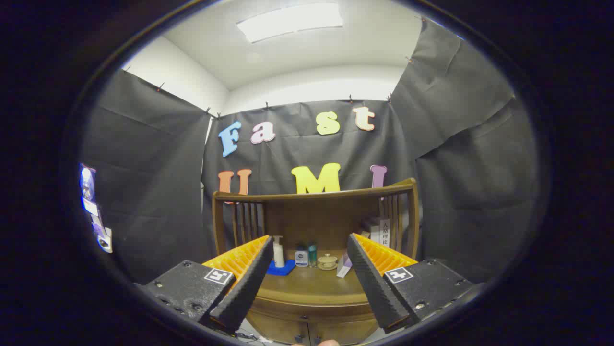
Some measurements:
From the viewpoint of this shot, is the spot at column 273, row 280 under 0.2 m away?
no

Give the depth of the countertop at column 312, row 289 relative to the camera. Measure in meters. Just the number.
0.401

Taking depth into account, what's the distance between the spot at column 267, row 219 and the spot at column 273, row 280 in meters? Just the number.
0.341

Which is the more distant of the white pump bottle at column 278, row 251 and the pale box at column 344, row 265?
white pump bottle

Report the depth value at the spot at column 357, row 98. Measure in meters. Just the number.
1.441

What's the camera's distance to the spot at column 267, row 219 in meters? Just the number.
0.697

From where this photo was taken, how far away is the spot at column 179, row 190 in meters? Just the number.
0.847

